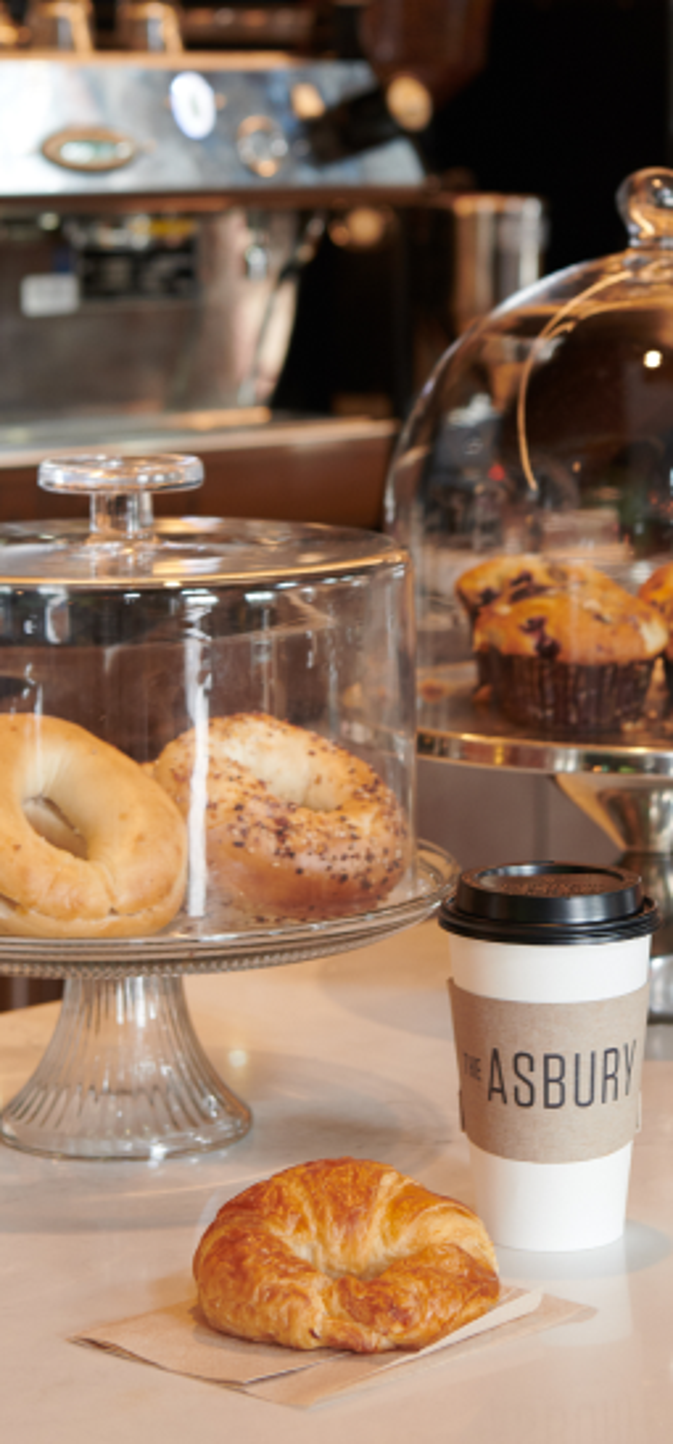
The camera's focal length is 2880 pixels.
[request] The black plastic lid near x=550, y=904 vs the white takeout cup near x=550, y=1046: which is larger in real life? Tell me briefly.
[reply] The white takeout cup, at its longest.
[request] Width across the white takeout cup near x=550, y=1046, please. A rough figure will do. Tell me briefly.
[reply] Something like 0.08 metres.
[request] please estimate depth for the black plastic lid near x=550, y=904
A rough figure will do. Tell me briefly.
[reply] It's about 1.17 metres away.
